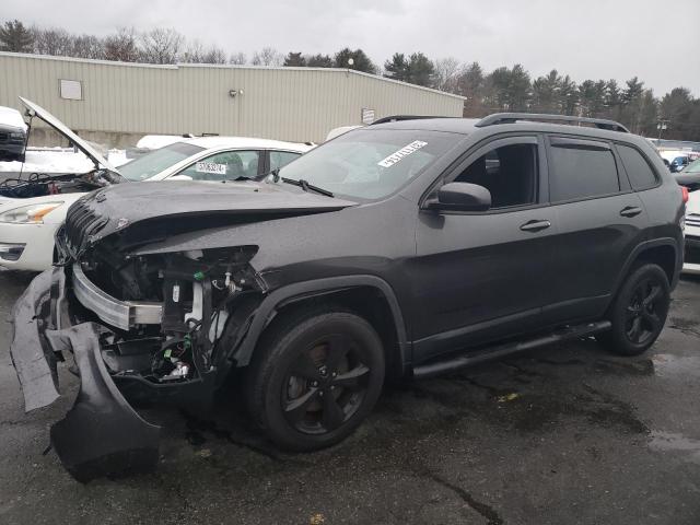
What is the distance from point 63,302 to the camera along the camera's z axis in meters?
2.95

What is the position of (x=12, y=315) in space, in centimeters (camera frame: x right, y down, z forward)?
(-188, 29, 307)

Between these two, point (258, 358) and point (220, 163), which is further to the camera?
point (220, 163)

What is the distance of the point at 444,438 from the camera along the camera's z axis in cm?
320

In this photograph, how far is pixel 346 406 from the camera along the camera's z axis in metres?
3.04

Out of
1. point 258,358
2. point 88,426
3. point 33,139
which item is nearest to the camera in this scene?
point 88,426

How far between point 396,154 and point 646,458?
7.53 ft

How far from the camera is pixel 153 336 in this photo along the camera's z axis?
8.61ft

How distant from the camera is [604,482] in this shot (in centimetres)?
286

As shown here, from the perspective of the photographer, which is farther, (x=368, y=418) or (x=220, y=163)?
(x=220, y=163)

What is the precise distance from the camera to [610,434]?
133 inches

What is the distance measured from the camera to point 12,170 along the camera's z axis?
625 centimetres

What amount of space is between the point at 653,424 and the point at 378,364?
192 cm

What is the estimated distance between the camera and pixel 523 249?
3473mm

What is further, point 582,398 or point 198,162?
point 198,162

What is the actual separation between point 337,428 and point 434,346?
2.40ft

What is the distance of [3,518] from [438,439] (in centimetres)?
214

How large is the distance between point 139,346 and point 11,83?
937 inches

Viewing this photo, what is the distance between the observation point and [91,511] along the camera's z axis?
7.83 ft

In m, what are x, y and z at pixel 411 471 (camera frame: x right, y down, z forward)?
(0.32, 1.08, 2.84)

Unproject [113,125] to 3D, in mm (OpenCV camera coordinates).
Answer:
(-9996, -5794, 23312)

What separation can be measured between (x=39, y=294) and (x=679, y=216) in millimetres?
4718

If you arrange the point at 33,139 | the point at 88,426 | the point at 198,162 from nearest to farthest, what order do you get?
the point at 88,426 < the point at 198,162 < the point at 33,139
